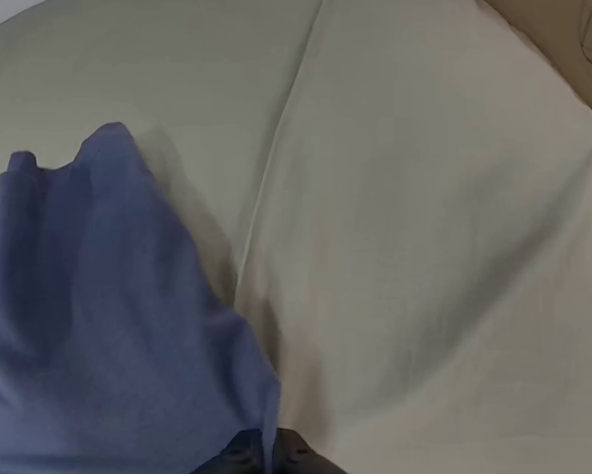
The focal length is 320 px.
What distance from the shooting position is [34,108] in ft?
0.670

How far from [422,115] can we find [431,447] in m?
0.190

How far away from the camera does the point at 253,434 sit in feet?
0.299

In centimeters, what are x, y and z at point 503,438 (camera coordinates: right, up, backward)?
(9.2, -8.0, -10.2)

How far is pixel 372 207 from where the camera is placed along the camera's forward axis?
0.507 feet

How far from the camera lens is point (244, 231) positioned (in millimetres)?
143

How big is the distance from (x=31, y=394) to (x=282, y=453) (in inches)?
4.11

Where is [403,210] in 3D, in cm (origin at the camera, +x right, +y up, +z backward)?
(5.3, 1.4, -15.5)

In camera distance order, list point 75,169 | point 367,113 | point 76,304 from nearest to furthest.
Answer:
point 76,304
point 75,169
point 367,113

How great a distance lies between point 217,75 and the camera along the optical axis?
21.0 centimetres

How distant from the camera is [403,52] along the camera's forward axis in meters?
0.248

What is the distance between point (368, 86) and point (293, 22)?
0.122m

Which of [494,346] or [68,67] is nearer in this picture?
[494,346]

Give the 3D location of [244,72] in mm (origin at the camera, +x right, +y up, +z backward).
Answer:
(-33, 118, -213)

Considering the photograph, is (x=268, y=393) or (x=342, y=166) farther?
(x=342, y=166)

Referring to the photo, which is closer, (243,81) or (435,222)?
(435,222)

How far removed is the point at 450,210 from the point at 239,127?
12.2cm

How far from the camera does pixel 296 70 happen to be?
0.709 ft

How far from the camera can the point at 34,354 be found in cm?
9.9

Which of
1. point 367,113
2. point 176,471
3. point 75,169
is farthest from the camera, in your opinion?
point 367,113

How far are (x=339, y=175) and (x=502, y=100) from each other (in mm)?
189

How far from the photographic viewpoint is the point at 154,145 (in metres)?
0.172

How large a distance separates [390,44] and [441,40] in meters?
0.077
